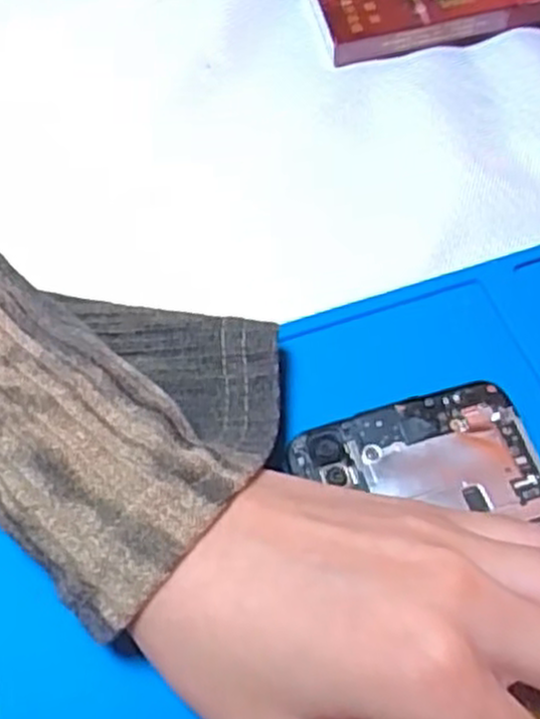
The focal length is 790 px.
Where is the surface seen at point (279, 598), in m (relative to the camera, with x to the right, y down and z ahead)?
(0.002, 0.053, 0.183)

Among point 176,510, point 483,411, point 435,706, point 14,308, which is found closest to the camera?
point 435,706

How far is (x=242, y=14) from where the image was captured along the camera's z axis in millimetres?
335

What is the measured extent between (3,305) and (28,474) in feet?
0.171

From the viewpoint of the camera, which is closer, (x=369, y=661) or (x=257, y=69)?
(x=369, y=661)

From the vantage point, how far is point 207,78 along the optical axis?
324 millimetres

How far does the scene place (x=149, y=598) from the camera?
190mm

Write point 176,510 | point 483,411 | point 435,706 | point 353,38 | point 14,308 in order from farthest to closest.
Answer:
point 353,38, point 483,411, point 14,308, point 176,510, point 435,706

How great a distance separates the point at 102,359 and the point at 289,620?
87 millimetres

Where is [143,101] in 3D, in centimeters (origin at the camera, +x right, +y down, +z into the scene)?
(-5.6, -11.3, 33.8)

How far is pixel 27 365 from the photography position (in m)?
0.209

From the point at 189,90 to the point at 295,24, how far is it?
53 mm

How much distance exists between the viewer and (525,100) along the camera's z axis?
12.37 inches

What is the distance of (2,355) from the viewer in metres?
0.209

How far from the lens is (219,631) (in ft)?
0.608

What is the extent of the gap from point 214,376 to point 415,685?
0.356 ft

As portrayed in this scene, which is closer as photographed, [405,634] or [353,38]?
[405,634]

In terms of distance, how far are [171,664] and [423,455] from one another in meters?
0.095

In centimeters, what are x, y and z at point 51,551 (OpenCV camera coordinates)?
(-5.5, 4.8, 19.8)

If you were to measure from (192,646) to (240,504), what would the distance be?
0.112 ft

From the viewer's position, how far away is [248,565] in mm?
189

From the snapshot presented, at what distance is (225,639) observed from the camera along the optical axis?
185mm

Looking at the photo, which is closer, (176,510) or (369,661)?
(369,661)
